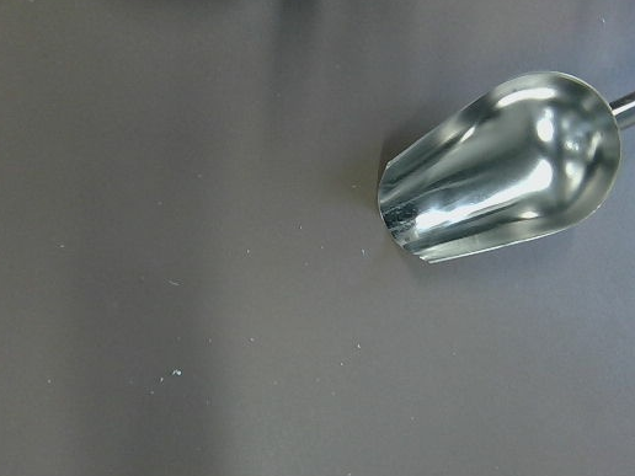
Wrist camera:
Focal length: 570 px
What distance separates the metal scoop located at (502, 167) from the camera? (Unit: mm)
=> 350mm
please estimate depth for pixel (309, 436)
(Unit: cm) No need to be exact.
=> 38cm
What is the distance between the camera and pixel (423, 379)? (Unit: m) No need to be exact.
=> 0.38m
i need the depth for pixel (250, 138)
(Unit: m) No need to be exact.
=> 0.37m
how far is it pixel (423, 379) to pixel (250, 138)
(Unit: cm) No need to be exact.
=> 20cm
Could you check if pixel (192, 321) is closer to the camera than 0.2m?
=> nope
